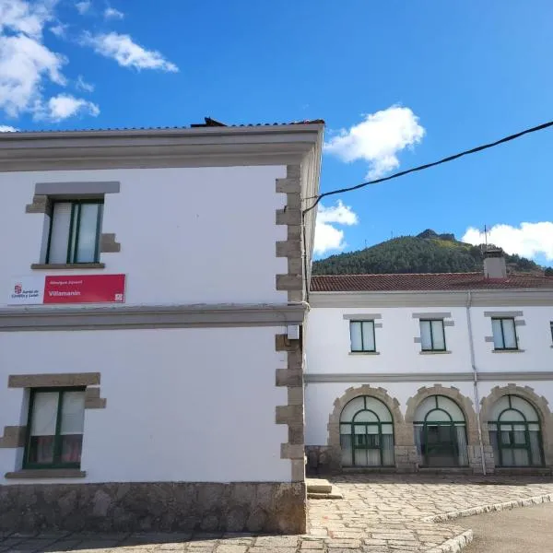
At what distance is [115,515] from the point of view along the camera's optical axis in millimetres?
7418

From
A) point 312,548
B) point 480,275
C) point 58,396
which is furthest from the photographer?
point 480,275

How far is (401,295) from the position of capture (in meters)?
19.0

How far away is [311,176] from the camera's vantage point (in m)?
9.84

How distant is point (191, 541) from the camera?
6.83 meters

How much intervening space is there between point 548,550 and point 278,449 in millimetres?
3839

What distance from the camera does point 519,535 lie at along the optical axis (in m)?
8.18

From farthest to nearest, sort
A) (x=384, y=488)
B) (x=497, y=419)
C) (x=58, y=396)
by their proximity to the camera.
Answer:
(x=497, y=419) > (x=384, y=488) > (x=58, y=396)

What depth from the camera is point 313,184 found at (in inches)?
405

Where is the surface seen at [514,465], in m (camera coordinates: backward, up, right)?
(-18.25, -6.47, 8.13)

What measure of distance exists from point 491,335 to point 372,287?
14.7 feet

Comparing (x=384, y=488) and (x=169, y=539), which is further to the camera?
(x=384, y=488)

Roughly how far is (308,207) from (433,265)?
165ft

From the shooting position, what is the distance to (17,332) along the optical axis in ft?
26.6

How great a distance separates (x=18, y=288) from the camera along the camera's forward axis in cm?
830

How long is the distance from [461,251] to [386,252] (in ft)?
38.0

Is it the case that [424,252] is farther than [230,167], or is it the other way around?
[424,252]

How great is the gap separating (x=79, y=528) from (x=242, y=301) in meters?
3.86

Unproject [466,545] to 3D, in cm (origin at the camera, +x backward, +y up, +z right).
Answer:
(-734, -369, 261)

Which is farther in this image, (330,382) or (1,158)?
(330,382)

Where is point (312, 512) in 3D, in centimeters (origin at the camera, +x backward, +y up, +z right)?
(-936, -414, 64)

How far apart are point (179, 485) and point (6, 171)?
5.77 m

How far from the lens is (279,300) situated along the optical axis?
26.6ft
